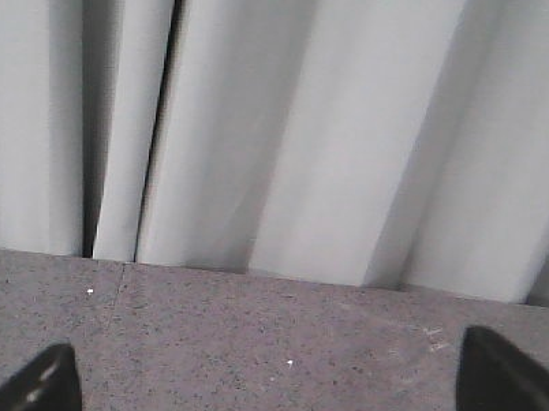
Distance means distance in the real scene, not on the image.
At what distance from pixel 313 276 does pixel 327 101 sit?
0.194 m

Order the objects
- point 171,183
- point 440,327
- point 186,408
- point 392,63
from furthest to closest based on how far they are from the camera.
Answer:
point 440,327, point 171,183, point 392,63, point 186,408

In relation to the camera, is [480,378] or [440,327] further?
[440,327]

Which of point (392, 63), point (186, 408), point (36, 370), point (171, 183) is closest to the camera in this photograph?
point (36, 370)

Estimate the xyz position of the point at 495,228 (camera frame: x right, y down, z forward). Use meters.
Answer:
(0.222, 0.023, 0.685)

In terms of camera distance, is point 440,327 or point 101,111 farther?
point 440,327

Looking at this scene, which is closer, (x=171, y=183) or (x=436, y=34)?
(x=436, y=34)

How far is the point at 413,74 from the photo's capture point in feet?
1.891

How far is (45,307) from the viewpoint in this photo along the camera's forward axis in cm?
59.7

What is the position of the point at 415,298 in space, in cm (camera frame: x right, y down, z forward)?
(14.5, 9.5, 69.5)

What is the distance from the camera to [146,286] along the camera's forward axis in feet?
2.107

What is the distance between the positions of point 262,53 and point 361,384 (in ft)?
0.980

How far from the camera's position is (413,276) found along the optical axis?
739 mm

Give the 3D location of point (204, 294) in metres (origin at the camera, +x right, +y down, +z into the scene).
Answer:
(-0.068, 0.085, 0.646)

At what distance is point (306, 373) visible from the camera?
58.5 cm

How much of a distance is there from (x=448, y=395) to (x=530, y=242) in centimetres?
18.7

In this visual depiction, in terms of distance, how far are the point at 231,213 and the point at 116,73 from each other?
186 mm

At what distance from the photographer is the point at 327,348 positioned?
0.614 metres

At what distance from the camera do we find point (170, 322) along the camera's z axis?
0.608m

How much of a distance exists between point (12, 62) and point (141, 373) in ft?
0.911

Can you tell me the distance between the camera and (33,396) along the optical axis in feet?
0.306

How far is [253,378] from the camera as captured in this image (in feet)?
1.873

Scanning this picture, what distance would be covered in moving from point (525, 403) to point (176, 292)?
56.9cm
